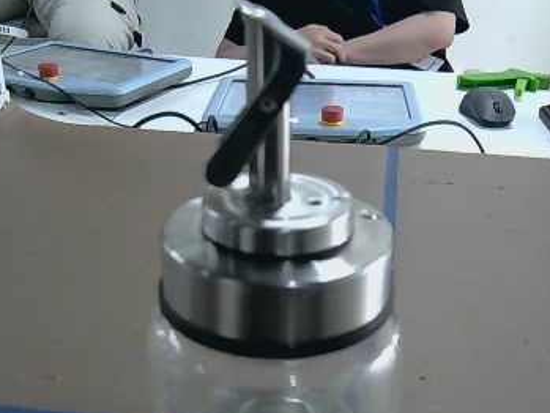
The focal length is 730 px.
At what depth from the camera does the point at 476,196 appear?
58.4 cm

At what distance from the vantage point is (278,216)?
0.485 feet

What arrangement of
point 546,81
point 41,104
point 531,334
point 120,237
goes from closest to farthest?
1. point 531,334
2. point 120,237
3. point 41,104
4. point 546,81

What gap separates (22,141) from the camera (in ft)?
2.20

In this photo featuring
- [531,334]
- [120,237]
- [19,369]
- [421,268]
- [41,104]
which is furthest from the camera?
[41,104]

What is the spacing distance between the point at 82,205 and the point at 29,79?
2.028ft

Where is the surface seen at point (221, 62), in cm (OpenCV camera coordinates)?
(-9.5, -25.8, 133.5)

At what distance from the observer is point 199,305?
14.6 cm

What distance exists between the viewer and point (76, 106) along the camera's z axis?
42.81 inches

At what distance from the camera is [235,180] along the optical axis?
152mm

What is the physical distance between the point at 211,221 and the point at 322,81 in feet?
3.31

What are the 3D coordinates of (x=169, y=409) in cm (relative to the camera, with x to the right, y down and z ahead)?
(-2.3, 4.5, 15.9)

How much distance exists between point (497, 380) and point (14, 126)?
1.680 ft

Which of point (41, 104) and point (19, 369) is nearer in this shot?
point (19, 369)

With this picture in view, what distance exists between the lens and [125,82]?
1102 mm

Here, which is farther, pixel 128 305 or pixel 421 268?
pixel 421 268

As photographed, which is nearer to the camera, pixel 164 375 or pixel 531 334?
pixel 164 375

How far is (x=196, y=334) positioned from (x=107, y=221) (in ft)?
1.30

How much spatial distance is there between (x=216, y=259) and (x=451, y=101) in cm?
107.2

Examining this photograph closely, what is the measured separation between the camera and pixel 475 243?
510 mm

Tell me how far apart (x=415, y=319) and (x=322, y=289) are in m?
0.29

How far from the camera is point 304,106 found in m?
1.02

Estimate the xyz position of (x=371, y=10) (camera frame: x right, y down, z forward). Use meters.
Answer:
(0.216, -0.438, 1.658)
